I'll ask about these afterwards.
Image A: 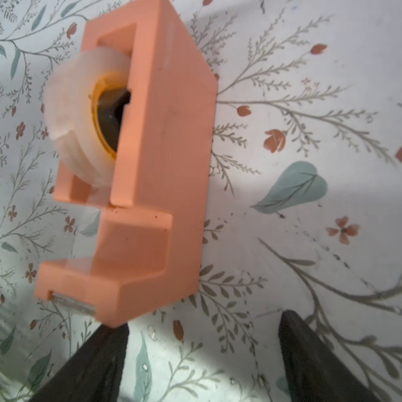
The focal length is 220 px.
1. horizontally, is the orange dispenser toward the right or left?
left
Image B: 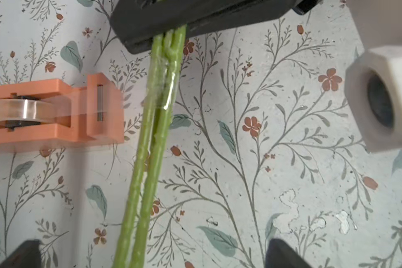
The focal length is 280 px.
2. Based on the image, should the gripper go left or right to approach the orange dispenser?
left
